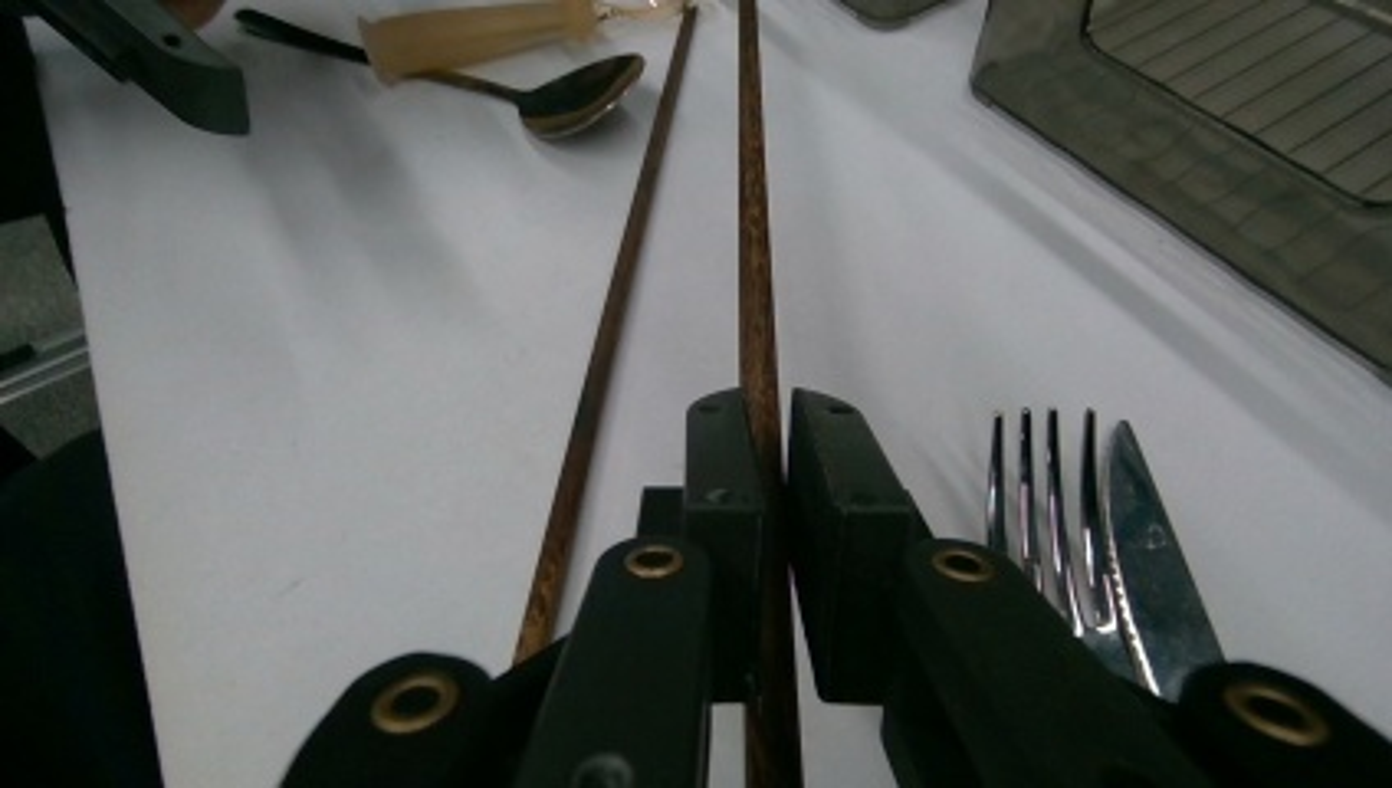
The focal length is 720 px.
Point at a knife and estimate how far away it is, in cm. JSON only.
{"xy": [1167, 628], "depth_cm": 13.2}
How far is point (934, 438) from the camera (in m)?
0.161
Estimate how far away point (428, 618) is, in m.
0.149
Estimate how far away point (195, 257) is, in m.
0.214
